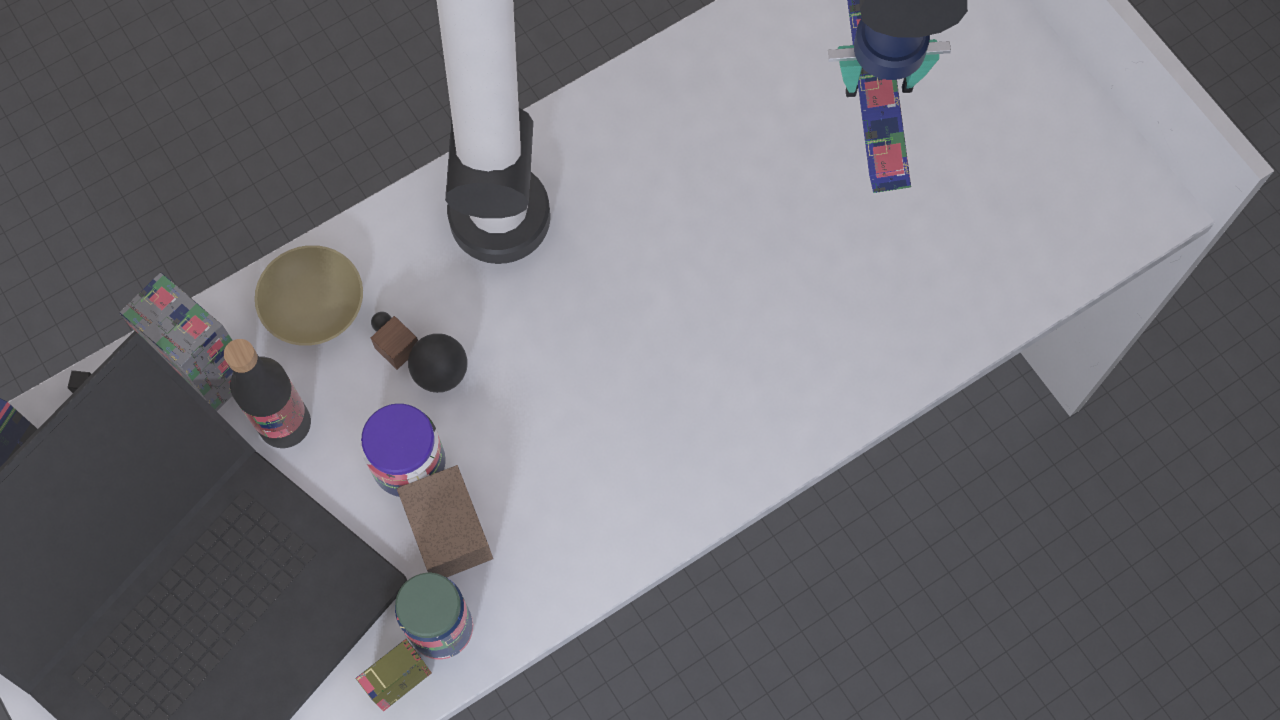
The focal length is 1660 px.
From the spot at [910, 164] to the laptop seen at [170, 561] it is 0.97 metres.
The laptop seen at [170, 561] sits 1.81 metres from the camera.
Of the spot at [81, 353] and the box seen at [183, 337], the one in front from the camera's view is the box seen at [183, 337].
In camera coordinates, the spot at [1261, 369] has a depth of 2.67 metres.
The ball seen at [379, 320] lies at roughly 1.90 metres from the camera.
As far as I can tell, the spot at [910, 164] is 1.99 metres from the camera.
